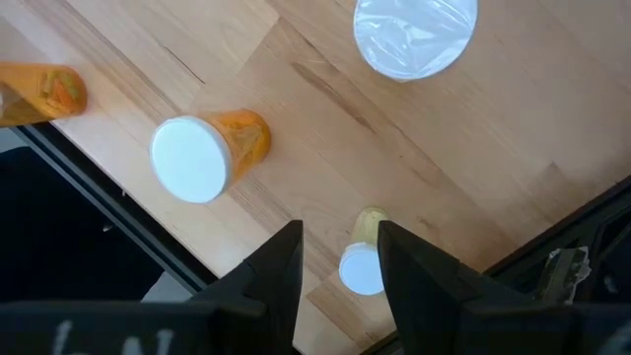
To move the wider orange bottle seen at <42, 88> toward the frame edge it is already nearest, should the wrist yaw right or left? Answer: right
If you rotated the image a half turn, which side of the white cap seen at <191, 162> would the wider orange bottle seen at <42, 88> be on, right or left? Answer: right
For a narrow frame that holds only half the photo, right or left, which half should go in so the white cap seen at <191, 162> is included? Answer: left
